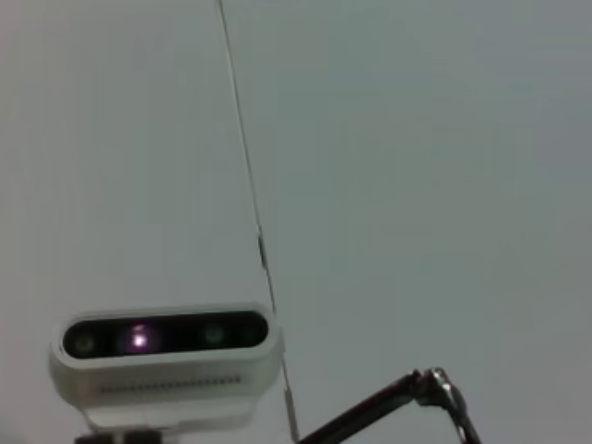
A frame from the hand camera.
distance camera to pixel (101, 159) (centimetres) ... 79.4
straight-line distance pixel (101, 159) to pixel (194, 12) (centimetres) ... 14.3
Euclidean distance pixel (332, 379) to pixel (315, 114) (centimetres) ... 22.1
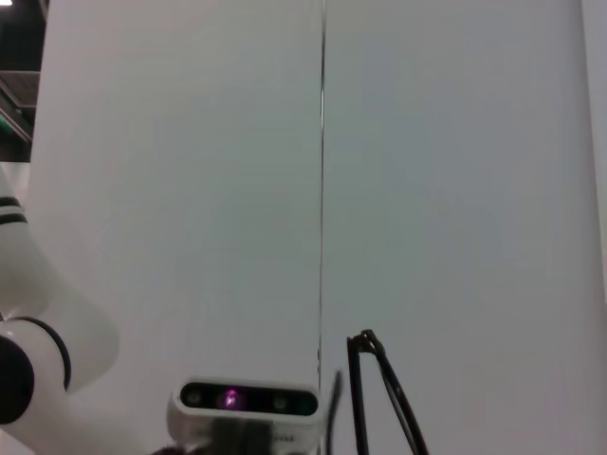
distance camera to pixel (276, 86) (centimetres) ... 82.7
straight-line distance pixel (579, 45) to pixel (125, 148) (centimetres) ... 67.6
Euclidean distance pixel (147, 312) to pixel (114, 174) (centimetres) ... 19.7
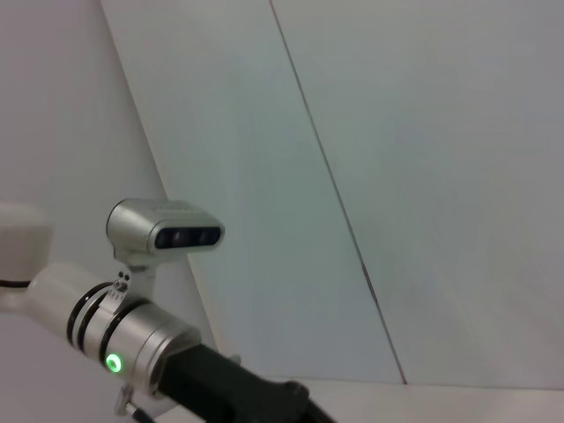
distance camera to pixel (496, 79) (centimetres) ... 52.1
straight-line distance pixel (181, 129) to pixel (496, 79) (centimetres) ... 53.8
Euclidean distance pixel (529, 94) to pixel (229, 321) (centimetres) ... 60.6
